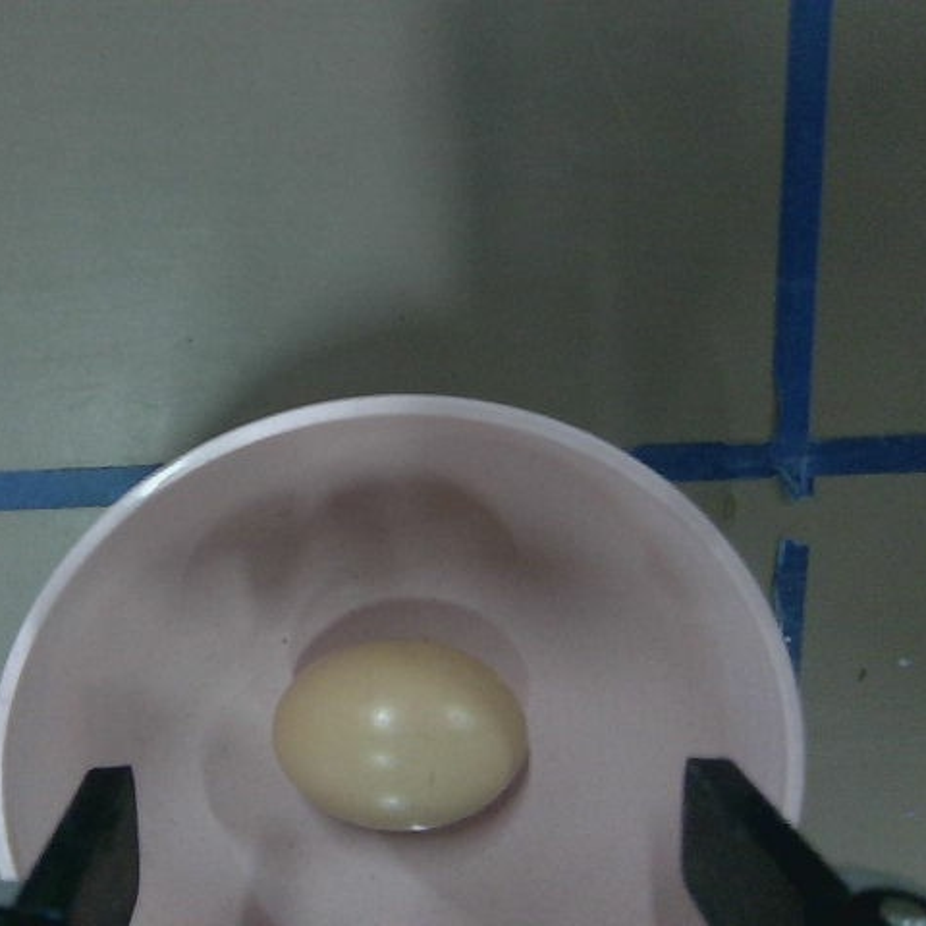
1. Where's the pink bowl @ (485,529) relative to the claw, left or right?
Pretty sure it's right.
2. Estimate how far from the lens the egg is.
8 in or so.
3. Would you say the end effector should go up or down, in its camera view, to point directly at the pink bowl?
Move the hand up.
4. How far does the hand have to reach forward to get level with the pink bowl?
I'd say 2 in.
